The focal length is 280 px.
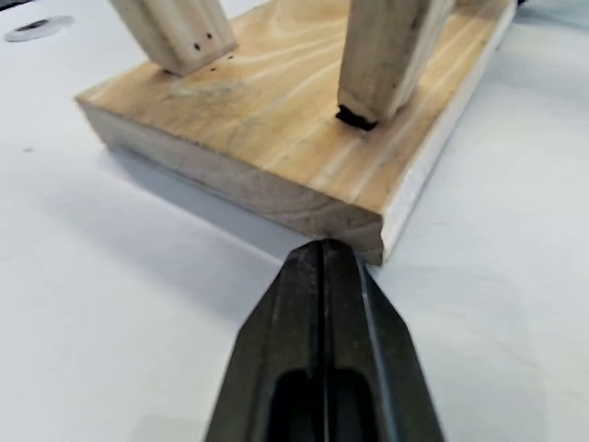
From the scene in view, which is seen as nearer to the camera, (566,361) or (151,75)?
(566,361)

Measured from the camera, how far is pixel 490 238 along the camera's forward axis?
0.098m

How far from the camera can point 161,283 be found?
0.300 feet

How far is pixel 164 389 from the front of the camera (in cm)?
7.5

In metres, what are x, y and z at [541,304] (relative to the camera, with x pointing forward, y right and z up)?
(0.086, 0.072, -0.021)

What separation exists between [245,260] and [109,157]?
3.65 inches

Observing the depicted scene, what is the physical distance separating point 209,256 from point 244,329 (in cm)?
4.3

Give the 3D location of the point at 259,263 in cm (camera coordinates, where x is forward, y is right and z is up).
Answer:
(9.5, -1.7, -0.9)

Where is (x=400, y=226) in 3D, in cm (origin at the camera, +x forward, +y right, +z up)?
(9.6, 3.2, 0.3)

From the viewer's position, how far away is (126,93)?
121 mm

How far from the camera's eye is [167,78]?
5.09 inches

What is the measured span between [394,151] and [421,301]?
4.7cm

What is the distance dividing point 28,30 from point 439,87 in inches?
14.44

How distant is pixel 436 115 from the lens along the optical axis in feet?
0.327

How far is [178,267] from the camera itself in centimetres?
9.5

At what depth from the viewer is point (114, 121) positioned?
4.57 inches

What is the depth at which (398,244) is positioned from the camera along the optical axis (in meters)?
0.096

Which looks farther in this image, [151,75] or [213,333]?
[151,75]

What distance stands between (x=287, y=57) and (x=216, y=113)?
5.5cm

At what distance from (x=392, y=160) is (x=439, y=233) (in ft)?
0.109

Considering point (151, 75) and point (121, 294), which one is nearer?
point (121, 294)
